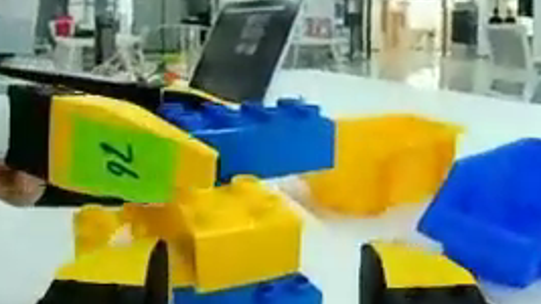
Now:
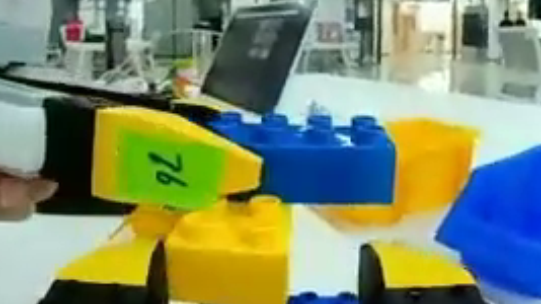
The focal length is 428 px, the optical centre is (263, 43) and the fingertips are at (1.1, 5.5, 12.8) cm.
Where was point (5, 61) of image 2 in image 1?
out of view
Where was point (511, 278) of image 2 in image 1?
[492, 269]
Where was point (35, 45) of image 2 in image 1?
[22, 37]
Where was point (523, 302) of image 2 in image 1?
[503, 293]
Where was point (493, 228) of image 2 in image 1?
[473, 220]
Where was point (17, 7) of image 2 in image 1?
[4, 0]
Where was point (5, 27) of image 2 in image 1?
out of view
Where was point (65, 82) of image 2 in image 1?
[47, 71]
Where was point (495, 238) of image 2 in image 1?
[476, 230]
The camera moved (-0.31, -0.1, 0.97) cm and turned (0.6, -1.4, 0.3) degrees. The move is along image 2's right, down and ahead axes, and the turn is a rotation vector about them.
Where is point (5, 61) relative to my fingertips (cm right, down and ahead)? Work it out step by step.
Match in image 1: out of view, so can't triangulate
Estimated depth ≈ 16.6 cm
Right of the camera ≈ -11.5 cm
Down from the camera ≈ 0.8 cm
From the fingertips = (right, down, depth) - fingertips = (-11.5, 0.8, 16.6) - (1.1, 5.5, 12.8) = (-12.6, -4.7, 3.8) cm
Between the fingers? no
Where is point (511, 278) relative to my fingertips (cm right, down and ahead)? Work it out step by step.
Match in image 1: (492, 269)
Lens distortion: too large to triangulate
Estimated depth ≈ 23.5 cm
Right of the camera ≈ 17.9 cm
Down from the camera ≈ 17.0 cm
From the fingertips = (right, down, depth) - fingertips = (17.9, 17.0, 23.5) - (1.1, 5.5, 12.8) = (16.8, 11.5, 10.7) cm
Between the fingers? no
